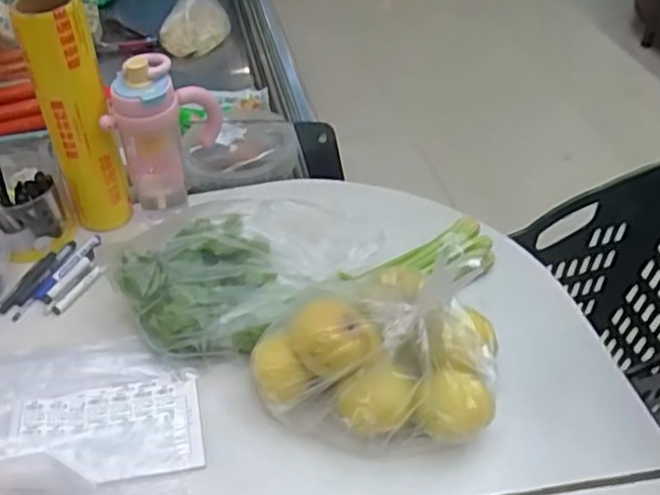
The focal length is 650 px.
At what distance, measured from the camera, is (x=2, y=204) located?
90.8 centimetres

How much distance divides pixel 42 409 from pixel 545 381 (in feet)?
1.976

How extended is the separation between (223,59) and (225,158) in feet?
3.314

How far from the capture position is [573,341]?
0.787 metres

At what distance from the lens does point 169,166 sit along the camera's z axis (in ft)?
3.249

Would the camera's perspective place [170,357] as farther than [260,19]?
No

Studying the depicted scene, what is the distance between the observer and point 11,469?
0.688 meters

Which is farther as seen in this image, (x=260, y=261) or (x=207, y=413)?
(x=260, y=261)

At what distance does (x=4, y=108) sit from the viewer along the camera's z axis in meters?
1.439

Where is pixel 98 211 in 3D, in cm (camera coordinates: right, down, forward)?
(-39.1, -6.4, 106.5)

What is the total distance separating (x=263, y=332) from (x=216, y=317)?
0.205 feet

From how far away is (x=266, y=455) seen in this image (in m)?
0.763

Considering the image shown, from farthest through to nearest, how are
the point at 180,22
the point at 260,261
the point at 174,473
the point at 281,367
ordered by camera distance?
the point at 180,22
the point at 260,261
the point at 281,367
the point at 174,473

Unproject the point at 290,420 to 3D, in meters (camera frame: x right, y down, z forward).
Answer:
(-0.050, 0.211, 0.792)

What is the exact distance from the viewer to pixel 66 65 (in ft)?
2.770

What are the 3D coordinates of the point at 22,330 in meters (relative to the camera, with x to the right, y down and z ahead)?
(-0.445, 0.119, 0.883)

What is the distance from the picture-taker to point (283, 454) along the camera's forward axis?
766mm

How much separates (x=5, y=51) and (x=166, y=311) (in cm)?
123.2

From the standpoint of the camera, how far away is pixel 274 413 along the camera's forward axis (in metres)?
0.796

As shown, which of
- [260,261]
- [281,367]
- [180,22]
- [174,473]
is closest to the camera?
[174,473]

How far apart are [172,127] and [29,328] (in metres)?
0.361

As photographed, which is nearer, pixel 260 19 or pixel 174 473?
pixel 174 473

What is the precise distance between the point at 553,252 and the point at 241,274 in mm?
388
